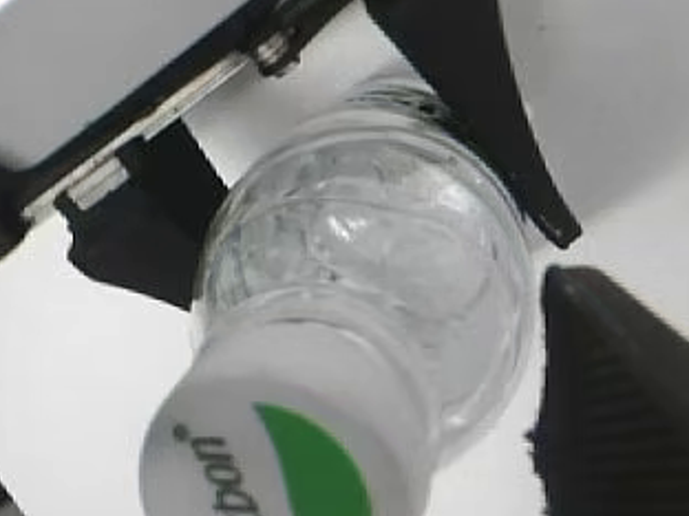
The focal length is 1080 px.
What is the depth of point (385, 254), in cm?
17.4
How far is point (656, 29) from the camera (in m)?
0.27
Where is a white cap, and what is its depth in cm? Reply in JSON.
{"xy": [288, 453], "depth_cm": 12.2}
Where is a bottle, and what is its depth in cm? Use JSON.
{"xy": [365, 305], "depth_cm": 14.6}
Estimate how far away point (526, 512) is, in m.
0.29
